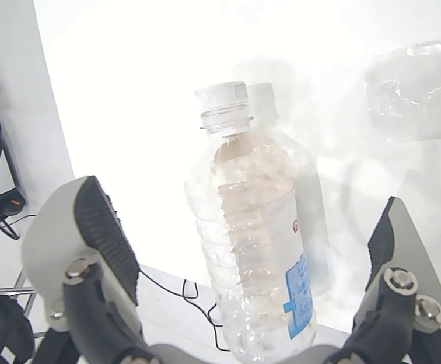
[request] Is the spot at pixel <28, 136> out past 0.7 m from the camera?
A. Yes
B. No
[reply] A
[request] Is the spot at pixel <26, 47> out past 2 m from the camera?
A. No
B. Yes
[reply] A
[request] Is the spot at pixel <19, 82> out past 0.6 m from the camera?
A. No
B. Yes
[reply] B
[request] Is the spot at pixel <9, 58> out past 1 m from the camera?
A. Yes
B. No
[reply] A
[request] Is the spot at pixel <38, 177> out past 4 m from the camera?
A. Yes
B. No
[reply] B
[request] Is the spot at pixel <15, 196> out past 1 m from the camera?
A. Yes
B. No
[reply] A
